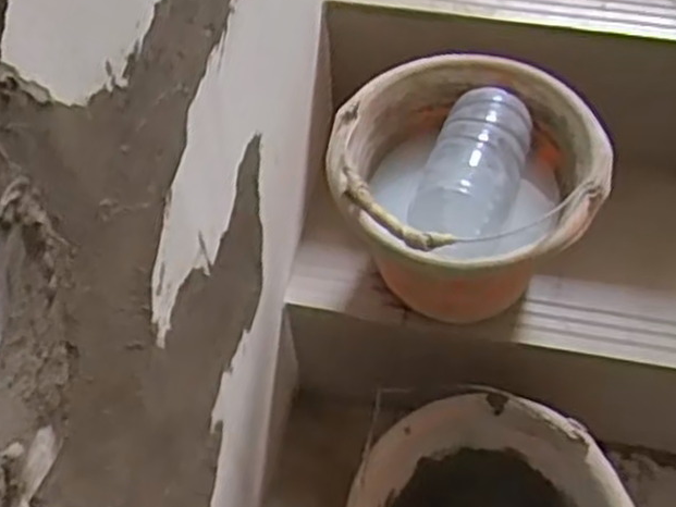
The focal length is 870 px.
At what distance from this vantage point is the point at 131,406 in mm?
502

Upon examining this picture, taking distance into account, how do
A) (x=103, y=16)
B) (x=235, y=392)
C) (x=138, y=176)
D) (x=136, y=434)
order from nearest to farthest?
(x=103, y=16) → (x=138, y=176) → (x=136, y=434) → (x=235, y=392)

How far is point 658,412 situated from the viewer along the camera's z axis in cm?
90.1

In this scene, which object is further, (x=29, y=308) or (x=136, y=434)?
(x=136, y=434)

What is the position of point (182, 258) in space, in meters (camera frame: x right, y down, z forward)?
(-0.097, 0.003, 0.548)

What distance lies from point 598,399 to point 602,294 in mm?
114

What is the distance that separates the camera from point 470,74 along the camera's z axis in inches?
32.49

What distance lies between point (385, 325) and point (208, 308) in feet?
0.903

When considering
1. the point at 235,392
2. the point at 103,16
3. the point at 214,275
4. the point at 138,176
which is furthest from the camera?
the point at 235,392

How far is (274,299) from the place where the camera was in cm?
82.2

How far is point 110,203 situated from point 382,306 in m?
0.452

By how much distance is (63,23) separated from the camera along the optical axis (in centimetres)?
36.5

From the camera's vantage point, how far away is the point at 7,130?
1.103 ft

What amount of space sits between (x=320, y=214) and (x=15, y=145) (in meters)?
0.573

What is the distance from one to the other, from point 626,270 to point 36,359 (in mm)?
723

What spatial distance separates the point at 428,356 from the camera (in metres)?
0.856

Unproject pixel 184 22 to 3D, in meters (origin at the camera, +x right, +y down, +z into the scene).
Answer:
(-0.086, -0.130, 0.494)

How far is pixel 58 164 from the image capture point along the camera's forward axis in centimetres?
37.7

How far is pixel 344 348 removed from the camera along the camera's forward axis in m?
0.870

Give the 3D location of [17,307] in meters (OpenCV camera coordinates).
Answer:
(-0.128, 0.022, 0.354)

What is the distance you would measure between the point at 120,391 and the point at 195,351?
0.415 feet

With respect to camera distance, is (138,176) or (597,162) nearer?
(138,176)

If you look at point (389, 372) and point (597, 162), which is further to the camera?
point (389, 372)
